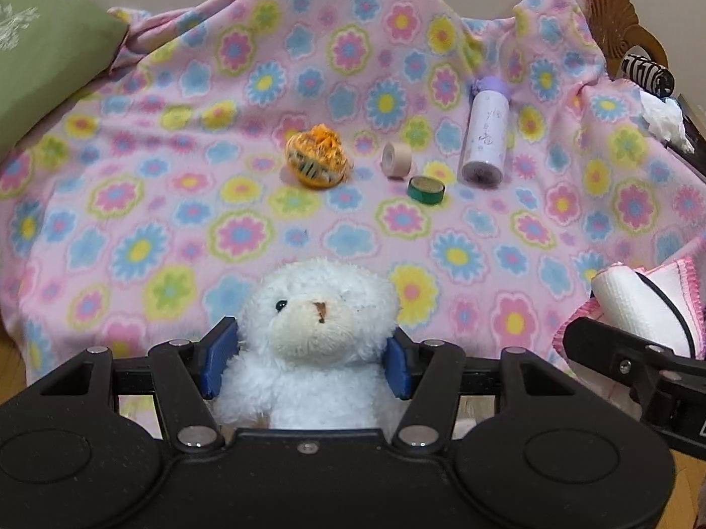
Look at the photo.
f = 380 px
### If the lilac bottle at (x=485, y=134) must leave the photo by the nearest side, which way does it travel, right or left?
right

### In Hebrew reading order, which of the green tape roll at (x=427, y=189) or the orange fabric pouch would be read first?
the green tape roll

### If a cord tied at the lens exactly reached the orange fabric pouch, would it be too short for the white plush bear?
no

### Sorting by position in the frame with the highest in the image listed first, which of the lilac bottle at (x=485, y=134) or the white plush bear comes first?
the lilac bottle

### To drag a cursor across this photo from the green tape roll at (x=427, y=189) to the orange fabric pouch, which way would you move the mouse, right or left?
left

